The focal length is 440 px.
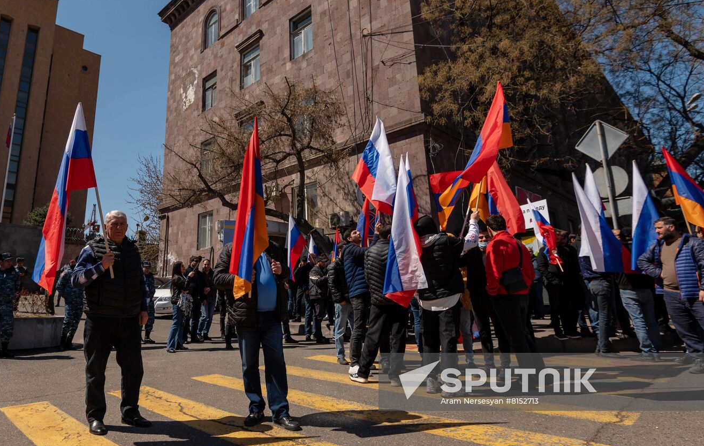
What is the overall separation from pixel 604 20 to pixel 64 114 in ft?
198

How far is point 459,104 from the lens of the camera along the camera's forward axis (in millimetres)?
16405

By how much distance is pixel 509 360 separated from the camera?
5281mm

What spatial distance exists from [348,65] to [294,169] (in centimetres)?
514

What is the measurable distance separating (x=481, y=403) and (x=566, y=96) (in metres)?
14.5

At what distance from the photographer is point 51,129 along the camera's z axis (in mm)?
53731

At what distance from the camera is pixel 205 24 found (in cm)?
2809

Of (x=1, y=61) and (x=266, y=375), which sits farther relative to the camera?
(x=1, y=61)

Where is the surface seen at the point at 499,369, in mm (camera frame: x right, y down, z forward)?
(1916, 1910, 5767)

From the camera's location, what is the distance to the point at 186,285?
30.9ft

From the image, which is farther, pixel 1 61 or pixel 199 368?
pixel 1 61

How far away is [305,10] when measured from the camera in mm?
21295

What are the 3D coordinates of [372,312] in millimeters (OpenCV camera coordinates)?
(251, 1105, 5478)

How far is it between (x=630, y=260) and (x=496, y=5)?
43.1 ft

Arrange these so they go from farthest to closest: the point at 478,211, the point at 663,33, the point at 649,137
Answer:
the point at 649,137, the point at 663,33, the point at 478,211

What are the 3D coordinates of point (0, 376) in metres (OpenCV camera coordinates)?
(-5.21, 2.27, 6.56)

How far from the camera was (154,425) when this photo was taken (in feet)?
13.2

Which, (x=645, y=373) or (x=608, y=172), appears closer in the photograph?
(x=645, y=373)

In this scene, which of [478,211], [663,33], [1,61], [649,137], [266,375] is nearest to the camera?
[266,375]

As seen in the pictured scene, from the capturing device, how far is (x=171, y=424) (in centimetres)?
404

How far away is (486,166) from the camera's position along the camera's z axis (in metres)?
5.85

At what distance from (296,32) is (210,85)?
7.70m

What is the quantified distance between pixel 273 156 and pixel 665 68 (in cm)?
1443
